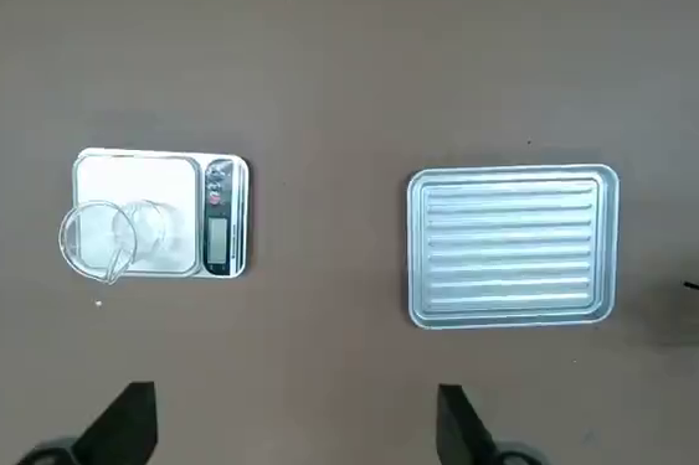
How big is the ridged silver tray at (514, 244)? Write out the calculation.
Actual span ≈ 25.6 cm
Opposite edges: (408, 249), (616, 244)
Apparent span = √((616 - 408)² + (249 - 244)²) = 208 px
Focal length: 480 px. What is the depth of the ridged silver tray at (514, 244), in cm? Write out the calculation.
Depth = focal length · actual span / apparent span = 480 · 25.6 / 208 = 59.1 cm
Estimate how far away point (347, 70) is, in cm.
57.1
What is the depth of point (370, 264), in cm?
60.0
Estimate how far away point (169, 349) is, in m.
0.612
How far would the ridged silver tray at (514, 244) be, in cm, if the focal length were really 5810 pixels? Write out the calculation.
Depth = focal length · actual span / apparent span = 5810 · 25.6 / 208 = 715.1 cm
